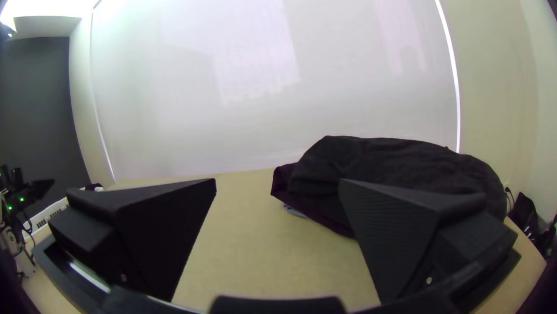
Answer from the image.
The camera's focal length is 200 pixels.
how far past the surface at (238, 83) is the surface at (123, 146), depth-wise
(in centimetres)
18.7 centimeters
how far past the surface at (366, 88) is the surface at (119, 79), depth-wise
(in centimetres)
17.4 centimeters
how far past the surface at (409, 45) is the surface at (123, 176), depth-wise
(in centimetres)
38.3 centimeters
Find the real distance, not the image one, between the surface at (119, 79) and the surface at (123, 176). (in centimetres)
57.4 centimeters
